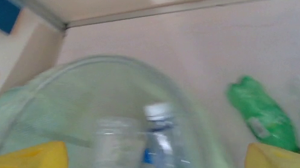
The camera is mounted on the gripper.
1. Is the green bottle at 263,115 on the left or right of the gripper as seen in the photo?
right
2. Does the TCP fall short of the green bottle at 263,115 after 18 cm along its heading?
yep
